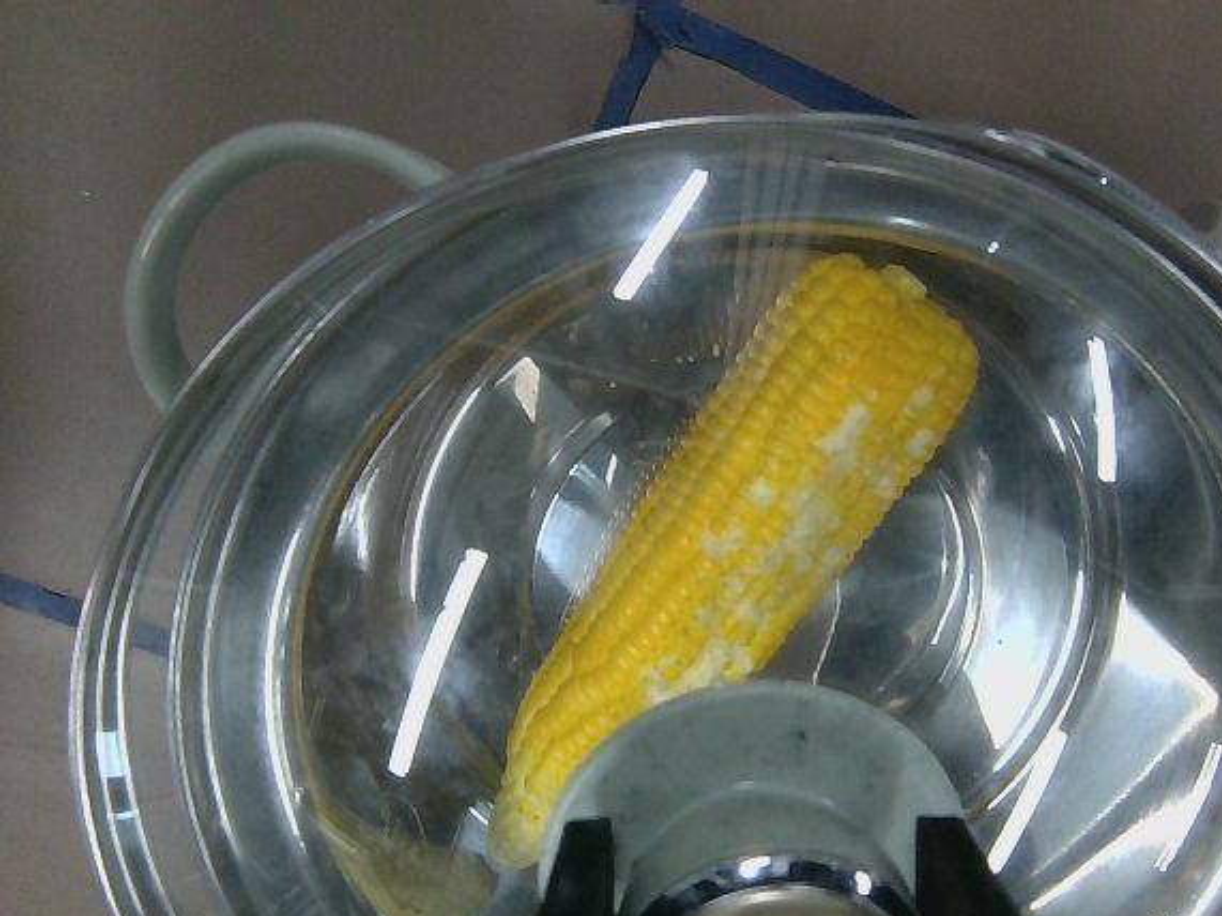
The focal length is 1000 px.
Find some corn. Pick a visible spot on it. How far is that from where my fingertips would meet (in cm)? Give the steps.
Where the fingertips would meet: at (762, 872), depth ≈ 16.0 cm
Corn: at (848, 386), depth ≈ 21.6 cm
Ahead = object depth − fingertip depth = 21.6 − 16.0 = 5.6 cm
Right of the fingertips ≈ 2.3 cm
Down from the fingertips ≈ -8.5 cm
Total distance = √(ahead² + right² + down²) = √(5.6² + 2.3² + (-8.5)²) = 10.4 cm
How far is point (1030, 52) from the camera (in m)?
0.287
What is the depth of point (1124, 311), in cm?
19.0
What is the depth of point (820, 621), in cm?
30.0
